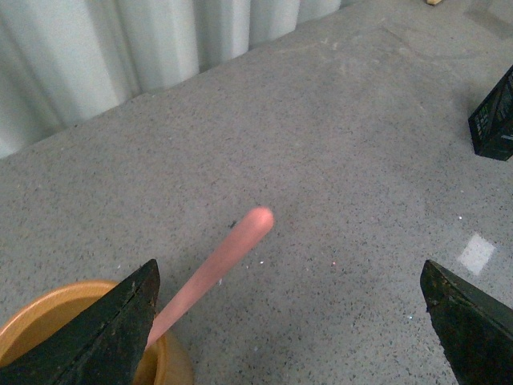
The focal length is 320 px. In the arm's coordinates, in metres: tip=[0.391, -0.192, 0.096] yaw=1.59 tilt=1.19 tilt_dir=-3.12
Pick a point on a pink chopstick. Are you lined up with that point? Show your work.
Pink chopstick: pixel (217, 269)
Spot straight below the gripper: (260, 375)
Offset right in the image ≈ -0.021 m
Offset up in the image ≈ 0.004 m
Image right, in the arm's axes = (cos(yaw), sin(yaw)) = (cos(1.59), sin(1.59)) = (-0.019, 1.000)
Image up, in the arm's axes = (-sin(yaw), cos(yaw)) = (-1.000, -0.019)
Move = offset right × image right + offset up × image up = -0.021 × (-0.019, 1.000) + 0.004 × (-1.000, -0.019) = (-0.004, -0.021) m
Target = tip + move = (0.391, -0.192) + (-0.004, -0.021) = (0.387, -0.213) m
Length of the move = √((-0.004)² + (-0.021)²) = 0.021 m
Lined up (within 0.02 m)? 0.021 ≥ 0.02, so no
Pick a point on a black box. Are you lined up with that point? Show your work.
Black box: pixel (493, 120)
Spot straight below the gripper: (260, 375)
Offset right in the image ≈ 0.294 m
Offset up in the image ≈ 0.283 m
Image right, in the arm's axes = (cos(yaw), sin(yaw)) = (cos(1.59), sin(1.59)) = (-0.019, 1.000)
Image up, in the arm's axes = (-sin(yaw), cos(yaw)) = (-1.000, -0.019)
Move = offset right × image right + offset up × image up = 0.294 × (-0.019, 1.000) + 0.283 × (-1.000, -0.019) = (-0.289, 0.289) m
Target = tip + move = (0.391, -0.192) + (-0.289, 0.289) = (0.102, 0.097) m
Length of the move = √((-0.289)² + 0.289²) = 0.409 m
Lined up (within 0.02 m)? 0.409 ≥ 0.02, so no
